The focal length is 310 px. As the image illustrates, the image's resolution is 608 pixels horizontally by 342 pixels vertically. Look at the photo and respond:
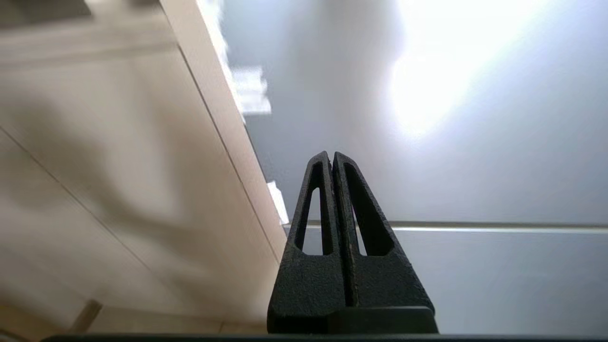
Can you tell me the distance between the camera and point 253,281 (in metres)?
0.84

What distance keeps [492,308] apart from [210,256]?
2.045 feet

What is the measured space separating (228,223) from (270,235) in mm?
95

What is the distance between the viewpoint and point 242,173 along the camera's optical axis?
542 millimetres

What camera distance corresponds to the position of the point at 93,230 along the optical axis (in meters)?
0.78

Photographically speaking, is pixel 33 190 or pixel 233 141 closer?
pixel 233 141

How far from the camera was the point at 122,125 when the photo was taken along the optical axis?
49.9 centimetres

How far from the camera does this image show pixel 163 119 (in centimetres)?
47.6

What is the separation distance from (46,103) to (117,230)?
1.238 ft

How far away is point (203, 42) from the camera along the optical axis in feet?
1.21

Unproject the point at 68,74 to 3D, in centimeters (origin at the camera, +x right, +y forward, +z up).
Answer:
(-34.3, 44.3, 13.9)

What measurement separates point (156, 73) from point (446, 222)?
452mm

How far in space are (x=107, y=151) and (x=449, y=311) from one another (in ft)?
2.33

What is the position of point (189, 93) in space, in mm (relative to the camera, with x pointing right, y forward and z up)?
(-163, 431, 109)

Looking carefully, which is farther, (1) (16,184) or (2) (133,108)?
(1) (16,184)

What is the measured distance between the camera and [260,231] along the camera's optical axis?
66.1 centimetres

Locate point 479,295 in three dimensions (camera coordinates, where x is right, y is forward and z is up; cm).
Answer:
(30.6, 53.7, -21.9)

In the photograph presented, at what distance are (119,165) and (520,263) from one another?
69.7 cm

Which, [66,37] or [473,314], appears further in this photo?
[473,314]

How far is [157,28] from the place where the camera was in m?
0.36

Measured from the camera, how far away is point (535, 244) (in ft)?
1.39
